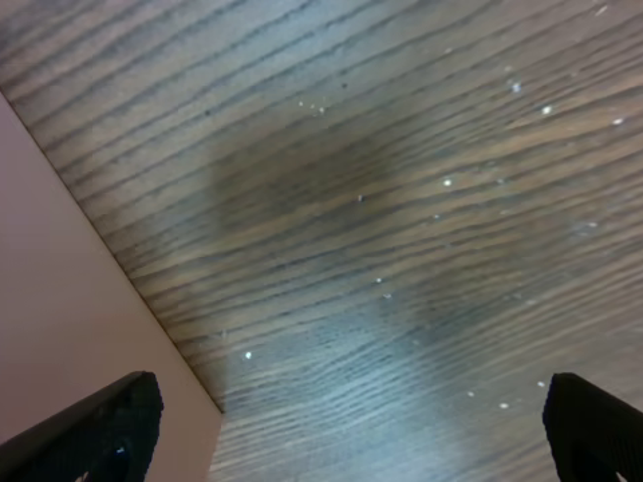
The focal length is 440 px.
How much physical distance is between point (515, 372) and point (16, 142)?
0.24m

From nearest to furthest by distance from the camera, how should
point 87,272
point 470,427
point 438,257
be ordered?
point 87,272
point 438,257
point 470,427

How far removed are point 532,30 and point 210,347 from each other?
0.20 m

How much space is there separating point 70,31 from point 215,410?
0.566 feet

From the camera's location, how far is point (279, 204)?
187 mm

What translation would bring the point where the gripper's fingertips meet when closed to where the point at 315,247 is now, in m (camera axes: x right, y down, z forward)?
(-0.008, -0.032, 0.098)

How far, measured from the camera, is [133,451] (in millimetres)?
88

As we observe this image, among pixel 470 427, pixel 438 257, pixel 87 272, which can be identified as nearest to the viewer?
pixel 87 272

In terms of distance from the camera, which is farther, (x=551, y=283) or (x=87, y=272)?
(x=551, y=283)

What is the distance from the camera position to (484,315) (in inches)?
8.04

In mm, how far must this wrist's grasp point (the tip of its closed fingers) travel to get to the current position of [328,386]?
124

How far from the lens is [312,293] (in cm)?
19.9

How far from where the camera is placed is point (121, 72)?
0.17m

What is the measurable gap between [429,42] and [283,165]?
0.251 feet

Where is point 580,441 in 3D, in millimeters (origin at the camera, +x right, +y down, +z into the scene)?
(48, 37, 78)

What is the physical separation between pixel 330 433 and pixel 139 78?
185 millimetres

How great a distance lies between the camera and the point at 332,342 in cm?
20.7

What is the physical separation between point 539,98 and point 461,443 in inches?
6.91

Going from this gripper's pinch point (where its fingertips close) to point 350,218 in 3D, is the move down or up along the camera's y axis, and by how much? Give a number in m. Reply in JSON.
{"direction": "up", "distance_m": 0.044}

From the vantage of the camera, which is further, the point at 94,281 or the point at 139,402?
the point at 94,281

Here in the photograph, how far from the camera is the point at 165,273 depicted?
7.67 inches

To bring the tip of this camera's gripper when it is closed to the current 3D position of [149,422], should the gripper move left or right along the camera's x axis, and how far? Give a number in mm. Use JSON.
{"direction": "left", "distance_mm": 42}

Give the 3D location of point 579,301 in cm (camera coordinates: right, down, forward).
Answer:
(12.6, 3.0, 20.4)

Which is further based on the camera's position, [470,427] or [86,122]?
[470,427]

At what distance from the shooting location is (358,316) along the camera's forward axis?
20.3 centimetres

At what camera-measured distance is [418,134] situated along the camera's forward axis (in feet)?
0.59

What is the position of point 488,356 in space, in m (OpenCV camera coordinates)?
(0.083, 0.057, 0.211)
